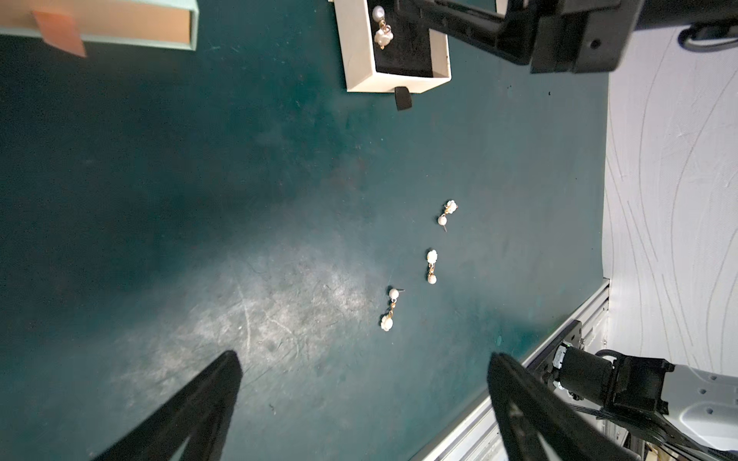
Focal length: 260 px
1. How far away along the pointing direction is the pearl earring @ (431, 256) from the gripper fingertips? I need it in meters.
Around 0.138 meters
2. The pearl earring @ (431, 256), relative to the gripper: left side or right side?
Right
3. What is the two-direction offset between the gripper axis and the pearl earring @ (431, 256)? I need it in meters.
0.060 meters right and 0.044 meters down
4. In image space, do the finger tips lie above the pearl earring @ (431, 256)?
No
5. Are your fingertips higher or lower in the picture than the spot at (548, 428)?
Higher
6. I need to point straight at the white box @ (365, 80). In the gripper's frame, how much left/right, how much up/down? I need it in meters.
0.001 meters left and 0.090 meters up
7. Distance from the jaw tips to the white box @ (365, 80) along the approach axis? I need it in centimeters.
Around 12.1 centimeters
